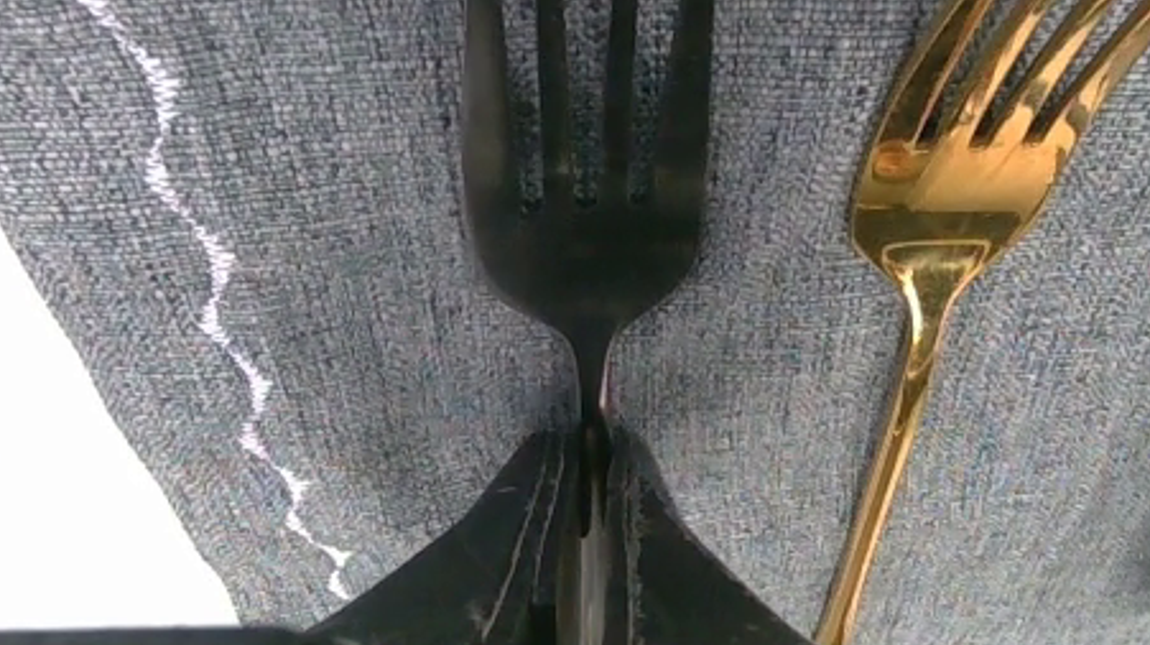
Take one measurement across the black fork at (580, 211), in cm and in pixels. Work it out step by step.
Actual span ≈ 2.5 cm
Endpoints: (465, 206), (699, 218)
Span in pixels = √((699 - 465)² + (218 - 206)²) = 234 px
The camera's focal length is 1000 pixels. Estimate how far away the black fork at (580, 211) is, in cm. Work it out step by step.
Distance = focal length × actual span / span in pixels = 1000 × 2.5 / 234 = 10.7 cm
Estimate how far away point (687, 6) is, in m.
0.09
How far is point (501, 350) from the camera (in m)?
0.13
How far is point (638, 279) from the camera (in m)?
0.12
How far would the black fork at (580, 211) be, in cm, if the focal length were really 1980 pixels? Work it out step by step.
Distance = focal length × actual span / span in pixels = 1980 × 2.5 / 234 = 21.2 cm
